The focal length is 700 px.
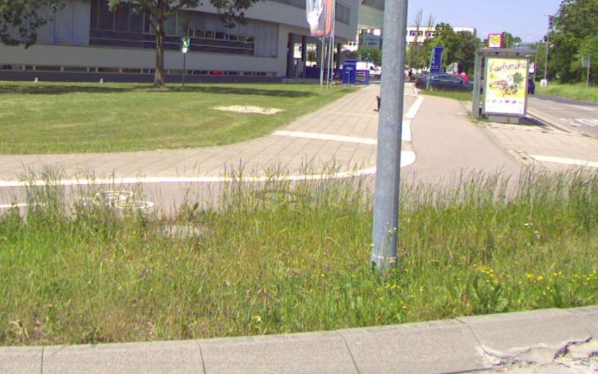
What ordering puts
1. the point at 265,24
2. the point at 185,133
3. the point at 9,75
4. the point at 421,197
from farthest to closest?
the point at 265,24, the point at 9,75, the point at 185,133, the point at 421,197

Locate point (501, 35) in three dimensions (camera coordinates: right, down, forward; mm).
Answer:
(7826, -5817, 29285)

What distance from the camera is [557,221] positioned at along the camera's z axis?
25.4 feet

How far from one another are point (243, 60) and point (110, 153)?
1643 inches

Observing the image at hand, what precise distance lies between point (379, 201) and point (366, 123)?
1053cm

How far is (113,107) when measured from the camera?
56.6 feet

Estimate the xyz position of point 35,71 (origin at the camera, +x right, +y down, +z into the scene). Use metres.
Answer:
(-14.28, -5.96, 35.99)

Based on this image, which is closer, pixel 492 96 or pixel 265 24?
pixel 492 96

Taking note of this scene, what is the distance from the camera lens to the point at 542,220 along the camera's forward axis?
783 cm

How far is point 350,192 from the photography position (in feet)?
21.0

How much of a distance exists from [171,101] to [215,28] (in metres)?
28.5

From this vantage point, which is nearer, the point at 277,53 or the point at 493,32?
the point at 493,32

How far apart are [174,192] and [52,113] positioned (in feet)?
29.4

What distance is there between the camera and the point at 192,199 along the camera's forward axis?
25.4 feet

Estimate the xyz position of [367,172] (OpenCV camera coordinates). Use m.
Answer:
(0.97, -0.22, 10.73)

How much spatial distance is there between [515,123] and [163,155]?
50.4 ft

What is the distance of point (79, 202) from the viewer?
690 cm

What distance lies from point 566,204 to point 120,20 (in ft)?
117

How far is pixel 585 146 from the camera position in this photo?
17305mm

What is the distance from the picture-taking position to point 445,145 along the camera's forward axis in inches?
590

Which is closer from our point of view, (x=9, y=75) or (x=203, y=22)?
(x=9, y=75)

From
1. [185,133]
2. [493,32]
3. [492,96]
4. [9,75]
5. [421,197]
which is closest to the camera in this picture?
[421,197]

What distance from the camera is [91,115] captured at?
15465mm
